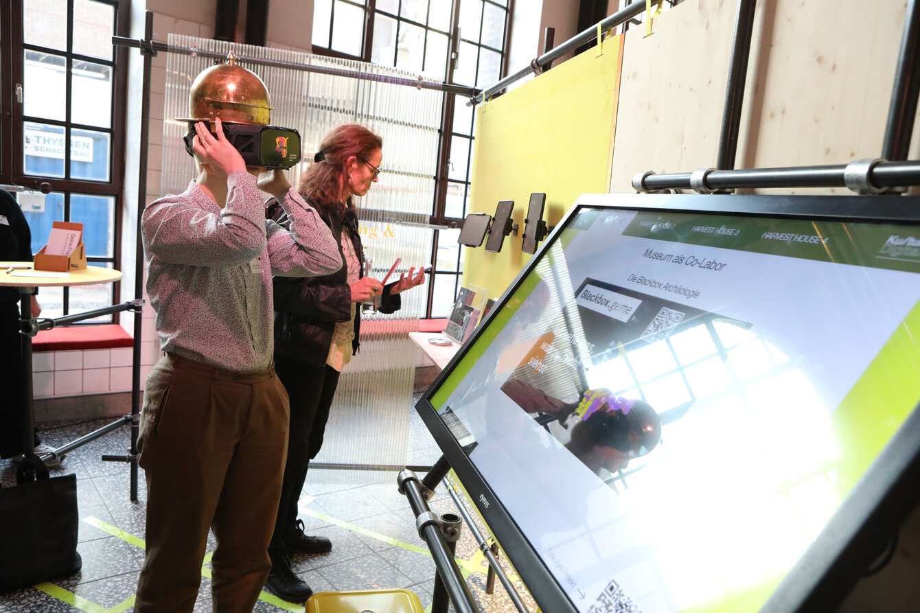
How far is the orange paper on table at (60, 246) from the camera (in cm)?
255.7
